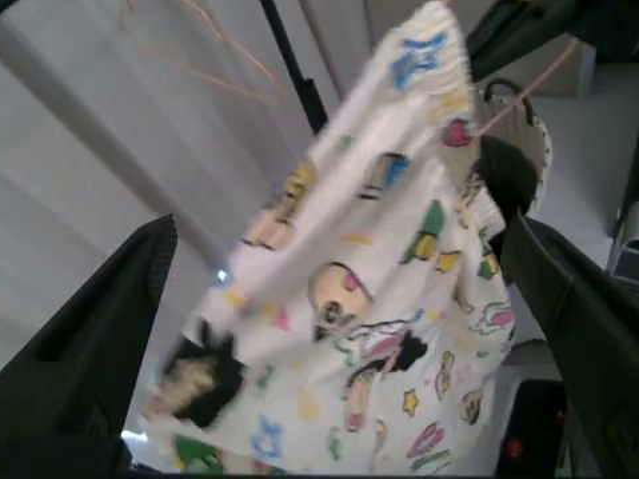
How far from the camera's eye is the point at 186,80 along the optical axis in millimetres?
1080

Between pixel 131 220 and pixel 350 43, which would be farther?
pixel 350 43

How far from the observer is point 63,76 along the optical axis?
2.773 ft

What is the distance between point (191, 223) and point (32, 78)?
0.526m

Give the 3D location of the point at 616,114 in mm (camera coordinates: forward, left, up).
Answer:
(1476, -995, 420)

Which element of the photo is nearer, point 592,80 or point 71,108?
point 71,108

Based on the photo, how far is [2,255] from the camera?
32.51 inches

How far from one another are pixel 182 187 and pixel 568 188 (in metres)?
1.154

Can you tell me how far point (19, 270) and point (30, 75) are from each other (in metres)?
0.385

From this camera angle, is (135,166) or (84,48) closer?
(84,48)

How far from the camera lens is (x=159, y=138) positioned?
1.061 metres

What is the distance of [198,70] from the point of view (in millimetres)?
1104

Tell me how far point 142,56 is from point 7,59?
281mm

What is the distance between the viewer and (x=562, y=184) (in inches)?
53.92

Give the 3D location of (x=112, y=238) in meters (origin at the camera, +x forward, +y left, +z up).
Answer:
(1.015, 0.492, 0.003)

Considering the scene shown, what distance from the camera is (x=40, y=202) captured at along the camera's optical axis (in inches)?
33.93

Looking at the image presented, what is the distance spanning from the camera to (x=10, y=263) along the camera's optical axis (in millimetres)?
843

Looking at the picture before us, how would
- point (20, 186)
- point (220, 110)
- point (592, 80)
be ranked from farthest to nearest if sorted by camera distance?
point (592, 80) → point (220, 110) → point (20, 186)

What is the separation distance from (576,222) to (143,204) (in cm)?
120.5

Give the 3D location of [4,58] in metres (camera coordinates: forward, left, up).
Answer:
(0.749, 0.561, 0.324)

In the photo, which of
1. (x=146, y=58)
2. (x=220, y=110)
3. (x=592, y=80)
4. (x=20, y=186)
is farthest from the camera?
(x=592, y=80)

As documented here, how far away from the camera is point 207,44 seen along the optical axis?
3.651 ft

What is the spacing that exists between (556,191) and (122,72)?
1255mm
